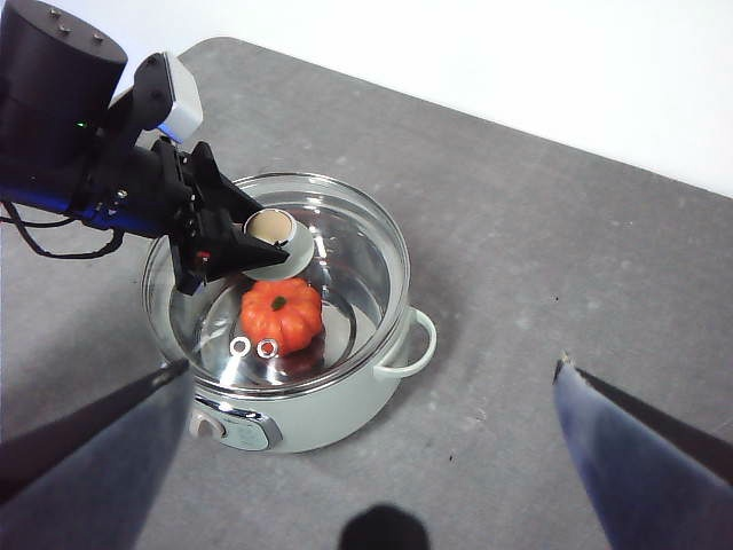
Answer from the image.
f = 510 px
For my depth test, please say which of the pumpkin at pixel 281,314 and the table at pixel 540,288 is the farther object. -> the table
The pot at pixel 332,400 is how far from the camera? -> 0.428 m
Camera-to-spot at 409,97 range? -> 0.883 m
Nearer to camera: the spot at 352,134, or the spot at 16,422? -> the spot at 16,422
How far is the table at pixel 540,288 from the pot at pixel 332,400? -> 0.325 m
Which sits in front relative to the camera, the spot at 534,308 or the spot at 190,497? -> the spot at 190,497
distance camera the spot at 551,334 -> 0.594 m
